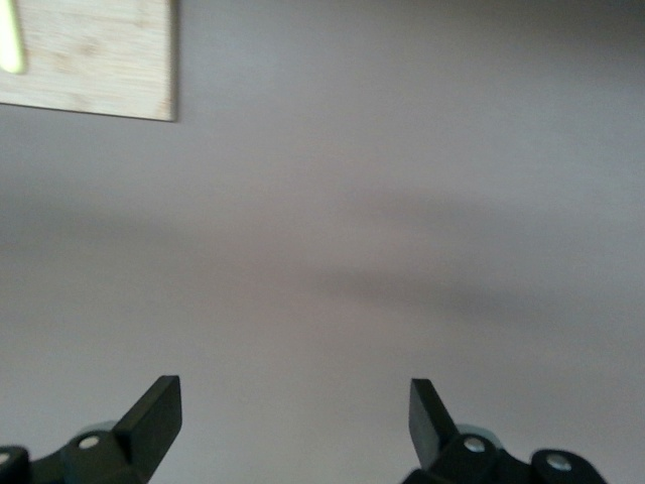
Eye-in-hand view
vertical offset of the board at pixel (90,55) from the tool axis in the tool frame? 22.6 cm up
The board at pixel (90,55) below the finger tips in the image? no
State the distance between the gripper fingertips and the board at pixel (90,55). 42.0 cm
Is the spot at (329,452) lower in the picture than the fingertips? yes
